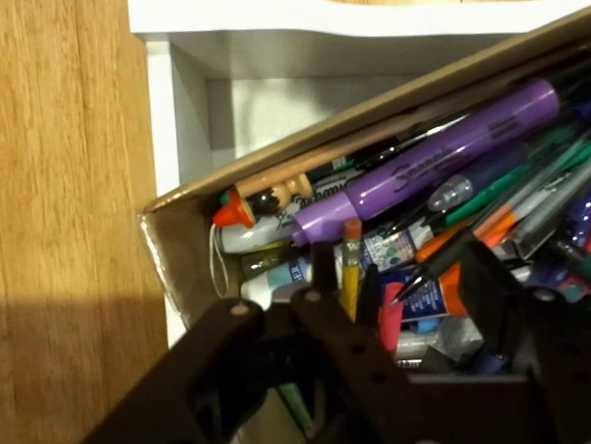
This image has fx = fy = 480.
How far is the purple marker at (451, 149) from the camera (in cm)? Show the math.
Physical span ≈ 12.0 cm
Opposite edges: (292, 237), (555, 93)
Span in pixels = √((555 - 292)² + (237 - 93)²) = 300 px
Depth = focal length · physical span / span in pixels = 480 · 12.0 / 300 = 19.2 cm
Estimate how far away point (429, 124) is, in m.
0.211
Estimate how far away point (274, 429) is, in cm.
20.8
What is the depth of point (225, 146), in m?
0.377
